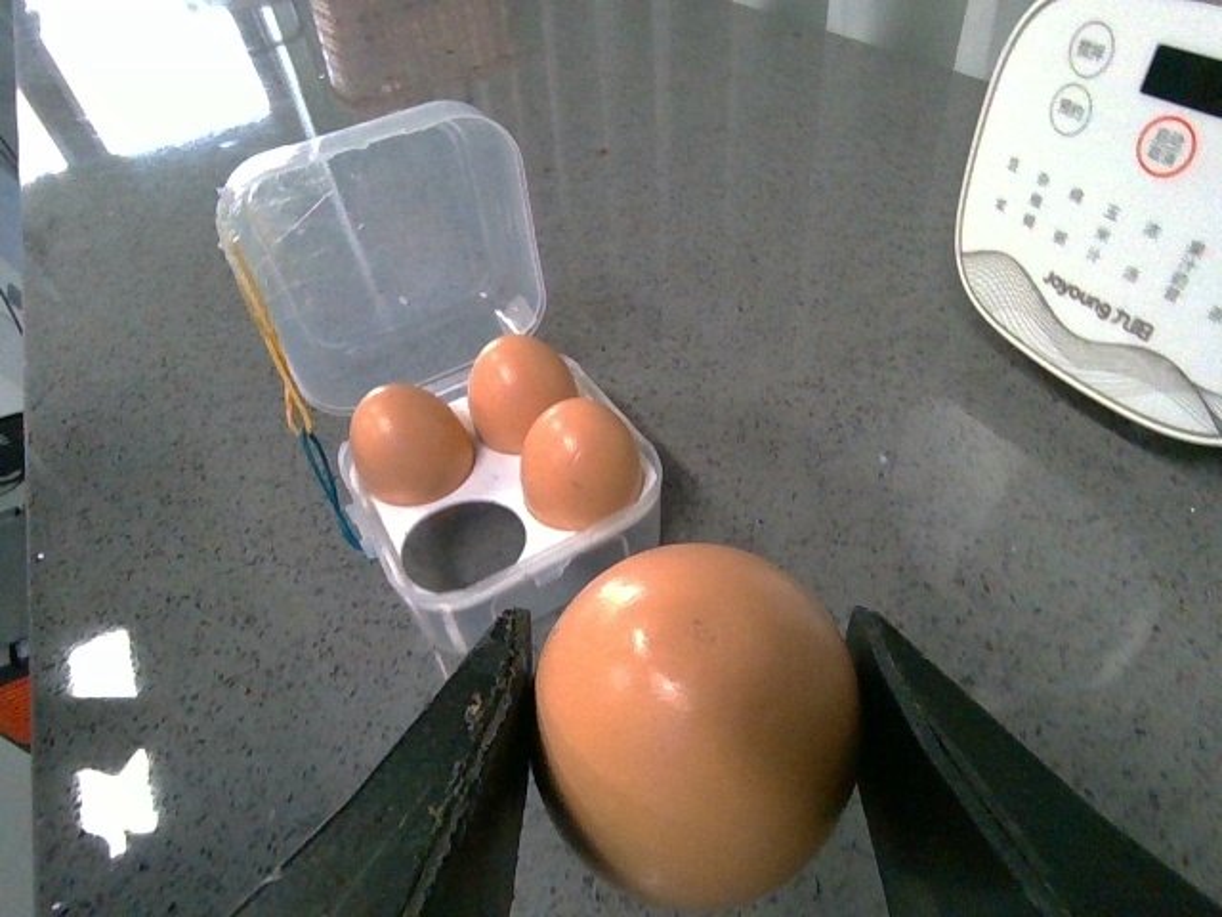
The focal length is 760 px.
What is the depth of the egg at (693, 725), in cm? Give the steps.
Physical size ≈ 3.6 cm
Edge pixels: (539, 725), (858, 725)
Size in pixels = 858 - 539 = 319 px
Distance = focal length × physical size / size in pixels = 760 × 3.6 / 319 = 8.6 cm
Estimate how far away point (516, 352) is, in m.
0.286
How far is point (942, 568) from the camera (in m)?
0.269
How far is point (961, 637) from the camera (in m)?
0.249
